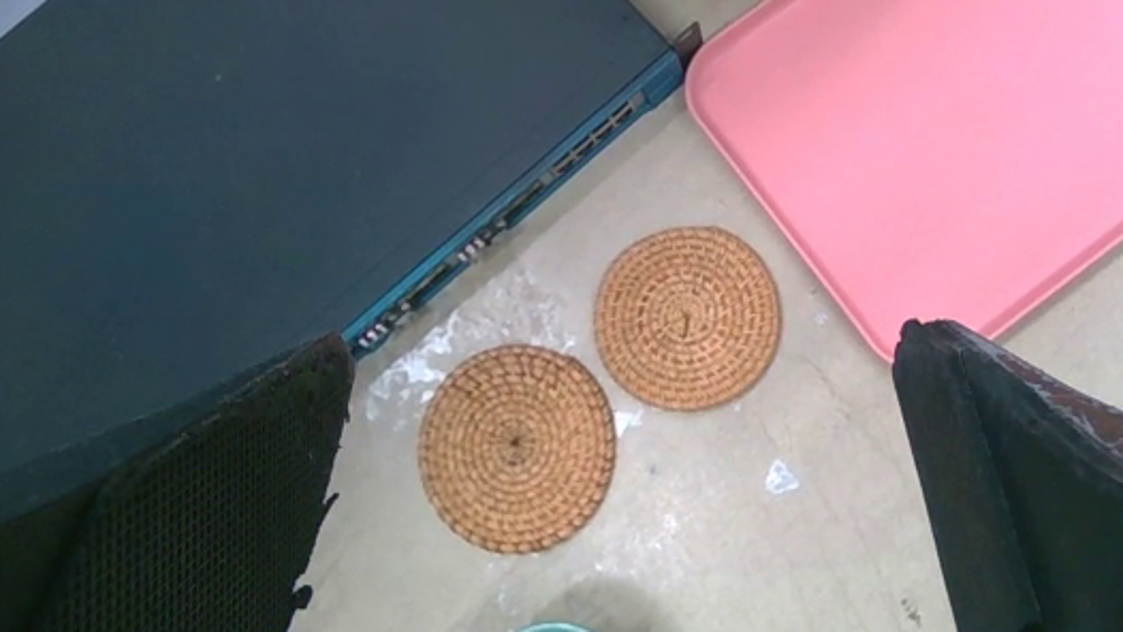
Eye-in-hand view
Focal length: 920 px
Judging by true size rather than image size, which is smaller: the pink tray at 963,97 or the coasters at 688,317?
Answer:
the coasters
Please say whether the coasters at 688,317 appears left or right of the pink tray at 963,97 in the photo.
Answer:
left
Should the coasters at 688,317 go down or up in the frame in order to reach the pink tray at 963,97?
Answer:
up
